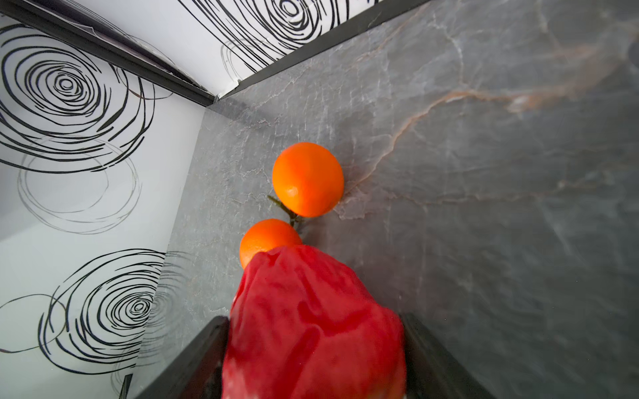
Operator: distance camera pixel (359, 247)
Report lengths in inches. Return JSON.
Robot: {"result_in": 4.9}
Operator: Tell me the distance from the viewpoint to pixel (439, 196). Report lengths in inches. Return JSON.
Robot: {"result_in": 3.9}
Operator: Which is closer to the camera if you compare pixel (408, 65) and pixel (150, 40)? Return JSON.
Robot: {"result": "pixel (408, 65)"}
Operator: From the camera's point of view, is pixel (72, 188) more than 10 inches away? Return JSON.
Robot: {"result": true}
Operator: Guess how far pixel (375, 87) is from the lens. Report lengths in inches. Return JSON.
Robot: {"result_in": 5.6}
Operator: Guess how far pixel (164, 202) is from the lens. Report lengths in inches. Return JSON.
Robot: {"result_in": 23.0}
